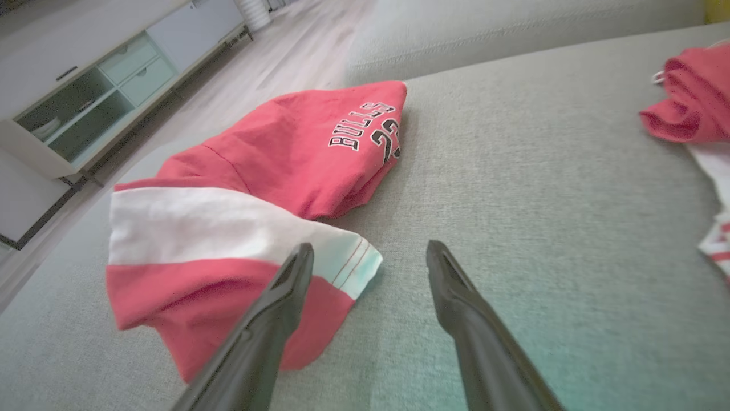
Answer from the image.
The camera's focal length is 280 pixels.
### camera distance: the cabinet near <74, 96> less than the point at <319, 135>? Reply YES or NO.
NO.

